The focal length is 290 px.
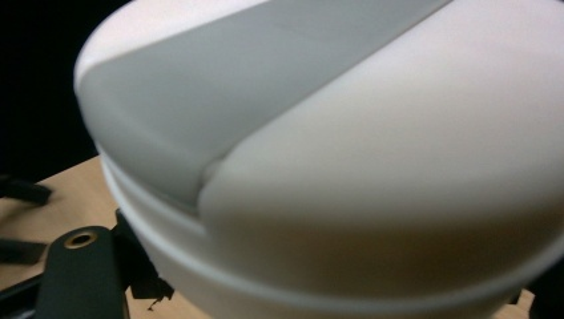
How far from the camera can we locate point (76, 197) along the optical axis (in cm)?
36.6

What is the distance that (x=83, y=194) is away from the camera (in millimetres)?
371

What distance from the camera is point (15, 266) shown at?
0.27m

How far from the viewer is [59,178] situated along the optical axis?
15.60 inches

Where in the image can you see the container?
(333, 165)

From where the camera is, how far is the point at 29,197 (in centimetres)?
34.0

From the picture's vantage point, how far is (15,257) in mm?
259

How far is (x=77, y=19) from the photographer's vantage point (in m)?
0.59
